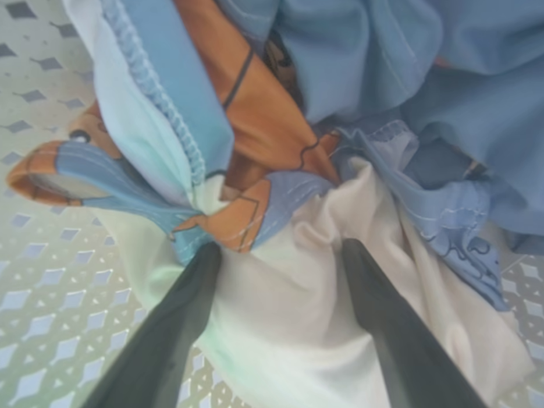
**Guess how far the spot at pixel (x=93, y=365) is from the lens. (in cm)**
9.9 cm

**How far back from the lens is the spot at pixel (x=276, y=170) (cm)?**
7.9 cm

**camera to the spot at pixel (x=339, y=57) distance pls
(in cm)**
7.3 cm

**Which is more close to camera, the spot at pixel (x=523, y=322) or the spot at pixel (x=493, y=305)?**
the spot at pixel (x=493, y=305)

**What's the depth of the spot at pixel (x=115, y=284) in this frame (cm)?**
11.3 cm

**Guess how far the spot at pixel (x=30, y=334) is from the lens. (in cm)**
9.1 cm

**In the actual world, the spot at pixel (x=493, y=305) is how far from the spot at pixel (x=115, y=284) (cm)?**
13.4 cm

